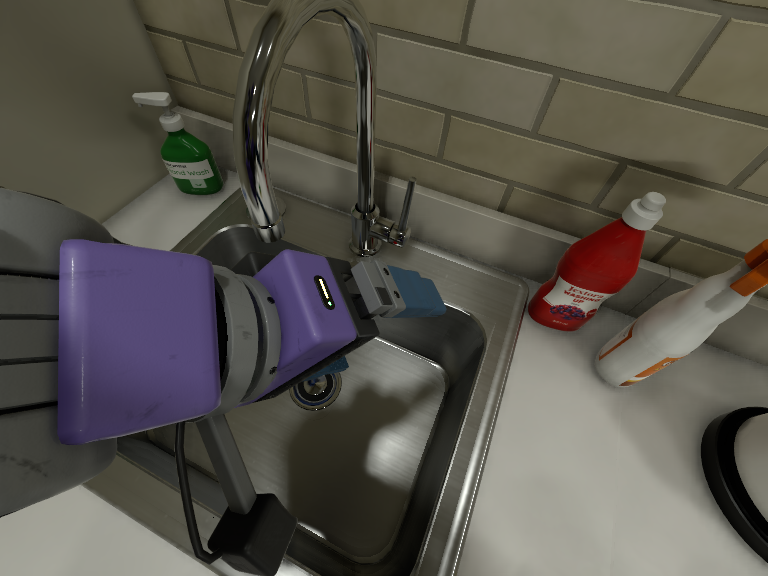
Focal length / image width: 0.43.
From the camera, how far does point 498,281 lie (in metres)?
0.548

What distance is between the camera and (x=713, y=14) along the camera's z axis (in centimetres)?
28.2

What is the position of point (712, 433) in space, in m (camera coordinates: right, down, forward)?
(0.390, 0.173, 0.415)

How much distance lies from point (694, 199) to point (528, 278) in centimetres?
21.9

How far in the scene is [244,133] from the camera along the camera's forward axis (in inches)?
9.11

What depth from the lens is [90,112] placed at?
19.93 inches

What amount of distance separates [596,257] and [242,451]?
0.566 m

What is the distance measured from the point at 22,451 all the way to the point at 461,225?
0.510 metres

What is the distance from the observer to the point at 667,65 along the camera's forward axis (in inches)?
12.41

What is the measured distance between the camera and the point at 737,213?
0.379 m

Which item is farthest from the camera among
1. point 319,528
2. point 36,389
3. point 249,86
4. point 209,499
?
point 319,528

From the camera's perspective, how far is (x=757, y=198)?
1.191 ft

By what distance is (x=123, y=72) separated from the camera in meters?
0.526

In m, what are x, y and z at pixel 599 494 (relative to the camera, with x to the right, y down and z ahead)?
(0.239, 0.229, 0.387)

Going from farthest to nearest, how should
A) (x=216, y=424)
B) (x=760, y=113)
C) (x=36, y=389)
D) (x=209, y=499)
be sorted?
(x=209, y=499) → (x=760, y=113) → (x=216, y=424) → (x=36, y=389)

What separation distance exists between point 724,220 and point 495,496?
398 millimetres

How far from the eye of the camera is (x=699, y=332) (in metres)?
0.355

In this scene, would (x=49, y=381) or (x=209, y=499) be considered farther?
(x=209, y=499)

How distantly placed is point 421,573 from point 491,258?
1.354ft

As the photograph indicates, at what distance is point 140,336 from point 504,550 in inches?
15.85

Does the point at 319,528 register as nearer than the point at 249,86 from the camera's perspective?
No

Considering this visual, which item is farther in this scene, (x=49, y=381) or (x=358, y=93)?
(x=358, y=93)

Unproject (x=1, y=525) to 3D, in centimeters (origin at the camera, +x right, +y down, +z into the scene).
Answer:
(-37.8, 23.5, 34.6)
